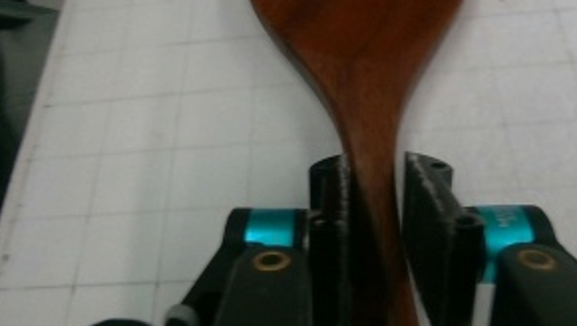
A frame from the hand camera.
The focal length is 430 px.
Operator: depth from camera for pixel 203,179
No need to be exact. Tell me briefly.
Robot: In this image, the depth of pixel 203,179 is roughly 5 in.
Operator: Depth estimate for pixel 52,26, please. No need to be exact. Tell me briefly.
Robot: In this image, the depth of pixel 52,26 is roughly 11 in.
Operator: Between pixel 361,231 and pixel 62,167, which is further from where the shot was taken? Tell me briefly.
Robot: Comparing pixel 361,231 and pixel 62,167, the more distant object is pixel 62,167.
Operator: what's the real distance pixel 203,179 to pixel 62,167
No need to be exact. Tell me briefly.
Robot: The vector from pixel 203,179 to pixel 62,167 has a length of 2 in.
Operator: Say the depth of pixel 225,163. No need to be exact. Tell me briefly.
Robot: In camera coordinates, pixel 225,163 has a depth of 5 in.
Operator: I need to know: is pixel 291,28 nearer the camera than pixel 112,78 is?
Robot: yes
